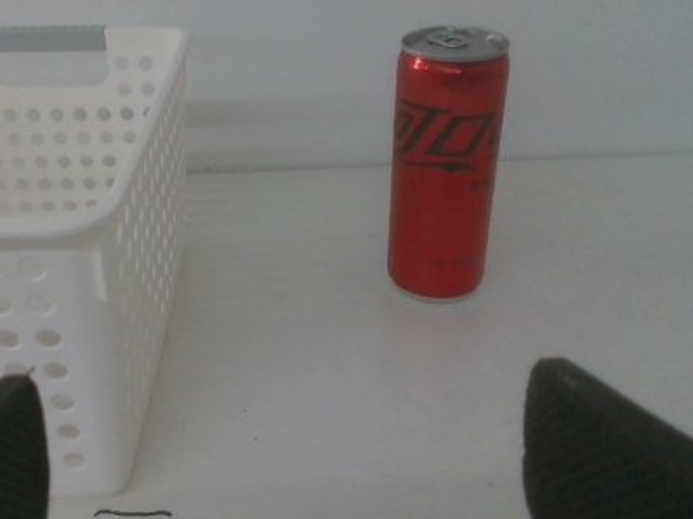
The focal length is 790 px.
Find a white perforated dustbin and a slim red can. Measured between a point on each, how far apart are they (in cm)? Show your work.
White perforated dustbin: at (122, 257), depth ≈ 30.8 cm
Slim red can: at (448, 162), depth ≈ 40.8 cm
Difference in the image plane ≈ 15.8 cm
Depth difference = 40.8 − 30.8 = 10.0 cm
Distance = √(difference in the image plane² + depth difference²) = √(15.8² + 10.0²) = 18.7 cm
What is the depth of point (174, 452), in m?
0.369
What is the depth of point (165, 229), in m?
0.413
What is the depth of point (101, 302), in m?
0.286
